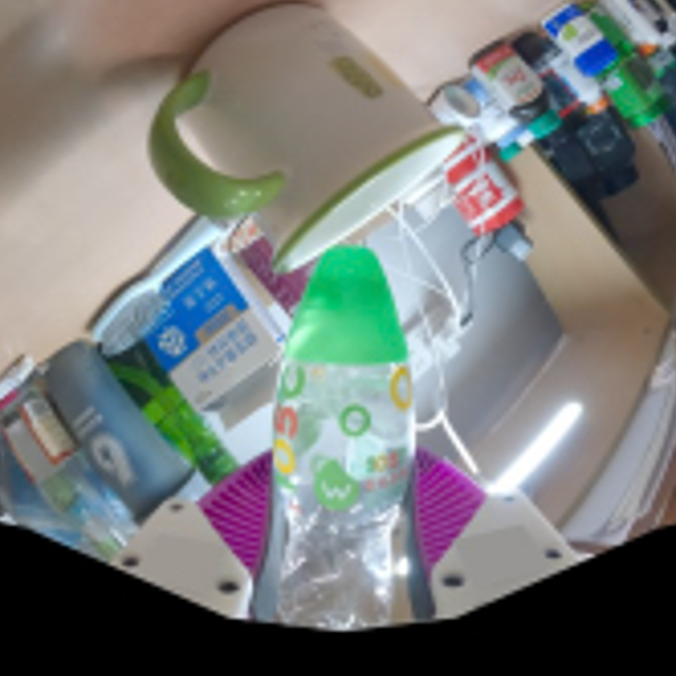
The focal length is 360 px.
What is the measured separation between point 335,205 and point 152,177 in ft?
0.434

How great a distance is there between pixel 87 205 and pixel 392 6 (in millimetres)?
200

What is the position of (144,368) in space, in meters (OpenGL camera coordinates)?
(-0.217, -0.038, -0.359)

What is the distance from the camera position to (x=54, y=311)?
0.195m

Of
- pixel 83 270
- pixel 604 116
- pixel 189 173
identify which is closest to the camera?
pixel 189 173

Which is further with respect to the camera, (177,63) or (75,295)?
(75,295)

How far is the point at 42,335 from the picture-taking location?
0.669ft

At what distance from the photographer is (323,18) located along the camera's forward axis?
0.320 feet

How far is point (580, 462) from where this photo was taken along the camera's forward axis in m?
0.329

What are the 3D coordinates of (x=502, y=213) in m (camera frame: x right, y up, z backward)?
(0.243, 0.179, -0.461)

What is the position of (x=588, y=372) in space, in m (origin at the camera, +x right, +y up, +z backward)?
(0.389, -0.063, -0.454)

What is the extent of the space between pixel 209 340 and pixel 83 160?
0.234 metres

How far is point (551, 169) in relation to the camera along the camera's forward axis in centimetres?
41.6

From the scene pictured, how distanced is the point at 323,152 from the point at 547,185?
0.502 m

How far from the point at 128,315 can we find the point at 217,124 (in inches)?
9.07

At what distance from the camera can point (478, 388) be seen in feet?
2.232

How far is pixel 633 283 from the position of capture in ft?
1.298

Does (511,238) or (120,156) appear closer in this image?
(120,156)

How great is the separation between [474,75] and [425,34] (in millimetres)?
144

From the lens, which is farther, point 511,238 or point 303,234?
point 511,238

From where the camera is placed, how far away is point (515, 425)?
1.658 ft

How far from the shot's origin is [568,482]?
1.052 feet

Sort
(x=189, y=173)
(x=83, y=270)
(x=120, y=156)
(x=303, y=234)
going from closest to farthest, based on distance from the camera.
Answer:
(x=189, y=173)
(x=303, y=234)
(x=120, y=156)
(x=83, y=270)
